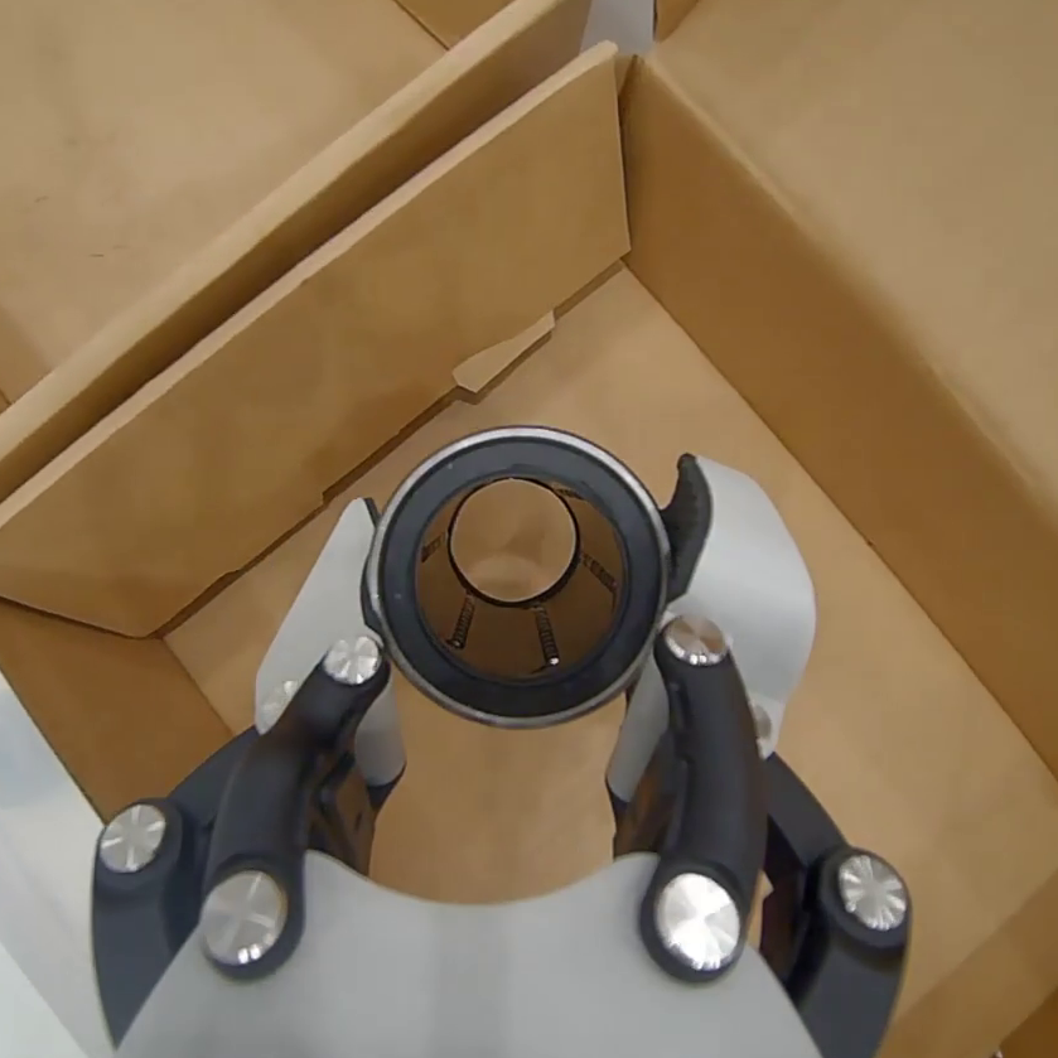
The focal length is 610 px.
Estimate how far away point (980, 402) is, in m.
0.12
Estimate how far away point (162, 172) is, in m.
0.21
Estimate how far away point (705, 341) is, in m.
0.18
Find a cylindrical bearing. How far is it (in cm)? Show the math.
Position in the image: (515, 647)
Edge pixels: (482, 722), (552, 430)
Apparent size = sqrt((552 - 482)^2 + (722 - 430)^2) = 300 px
Real size ≈ 5.0 cm
Depth = focal length * real size / apparent size = 610 * 5.0 / 300 = 10.2 cm
